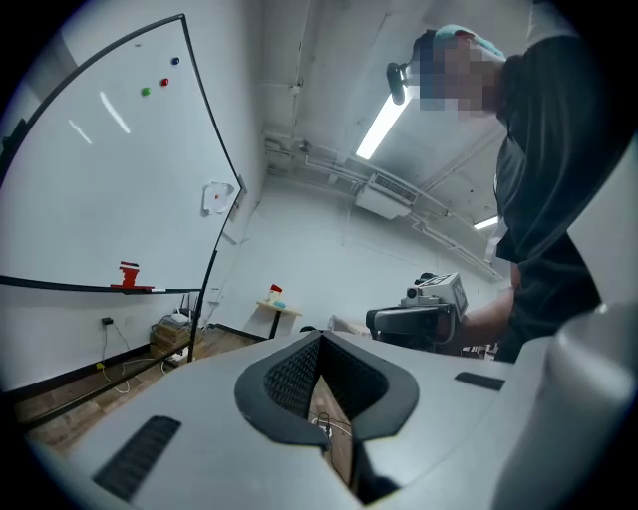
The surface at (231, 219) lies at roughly 196 cm from the camera.
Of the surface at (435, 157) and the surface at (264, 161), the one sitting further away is the surface at (264, 161).
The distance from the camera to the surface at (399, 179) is 217 cm.
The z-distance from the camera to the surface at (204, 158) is 61 cm.
